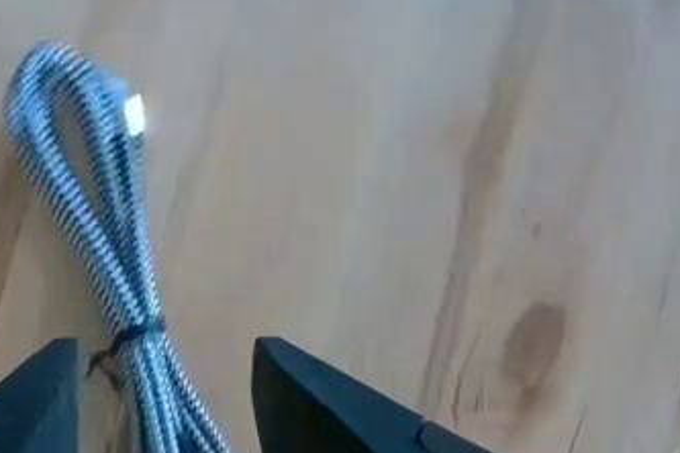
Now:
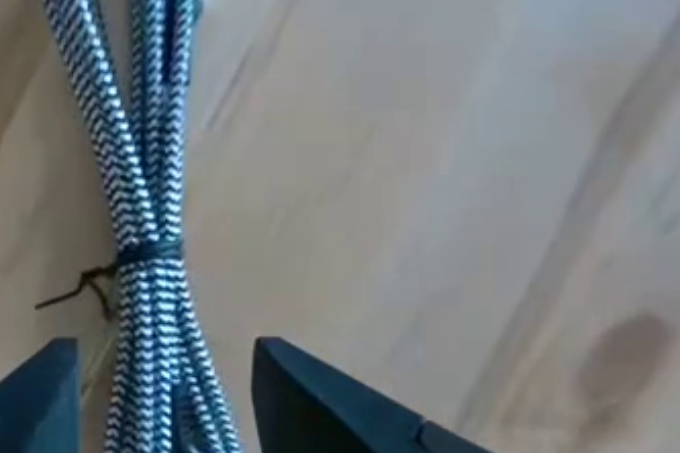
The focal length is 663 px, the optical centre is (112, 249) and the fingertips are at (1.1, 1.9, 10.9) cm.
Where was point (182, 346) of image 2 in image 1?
[180, 400]
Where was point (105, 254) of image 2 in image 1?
[104, 340]
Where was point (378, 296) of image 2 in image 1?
[327, 328]
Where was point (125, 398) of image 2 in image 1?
[142, 449]
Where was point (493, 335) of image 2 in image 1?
[425, 341]
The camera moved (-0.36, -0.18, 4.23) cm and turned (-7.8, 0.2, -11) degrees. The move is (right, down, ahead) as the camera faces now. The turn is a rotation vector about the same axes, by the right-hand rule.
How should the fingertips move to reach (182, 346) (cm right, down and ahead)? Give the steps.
In image 1: (180, 400)
Lens distortion: small
With the camera's turn undone = (180, 400) rotated by (7.8, -0.2, 11) degrees = (155, 318)
Shift in y = 318 - 346 = -28 px
Pixels from centre = 318 - 249 = 69 px
Depth = (focal length * move down - pixels from centre * move ahead) / shift = (663 * (-0.18) - 69 * 4.23) / (-28) = (-119.34 - 291.87) / (-28) = -411.21 / (-28) = 14.7 cm
Right of the camera = (x - centre x) * depth / focal length = (182 - 112) * 14.7 / 663 = 1.6 cm
Down from the camera = (y - centre y) * depth / focal length = (346 - 249) * 14.7 / 663 = 2.2 cm
Offset = (right, down, depth) - fingertips = (1.6, 2.2, 14.7) - (1.1, 1.9, 10.9) = (0.5, 0.3, 3.8) cm
Between the fingers? no
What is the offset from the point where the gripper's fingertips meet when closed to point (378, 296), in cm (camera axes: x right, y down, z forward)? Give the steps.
In image 1: (327, 328)
Lens distortion: small
With the camera's turn undone = (327, 328) rotated by (7.8, -0.2, 11) degrees = (312, 277)
Shift in x = 312 - 378 = -66 px
Pixels from centre = 312 - 112 = 200 px
Depth = (focal length * move right - pixels from centre * move ahead) / shift = (663 * (-0.36) - 200 * 4.23) / (-66) = (-238.68 - 846) / (-66) = -1084.68 / (-66) = 16.4 cm
Right of the camera = (x - centre x) * depth / focal length = (378 - 112) * 16.4 / 663 = 6.6 cm
Down from the camera = (y - centre y) * depth / focal length = (296 - 249) * 16.4 / 663 = 1.2 cm
Offset = (right, down, depth) - fingertips = (6.6, 1.2, 16.4) - (1.1, 1.9, 10.9) = (5.5, -0.7, 5.5) cm
Between the fingers? no
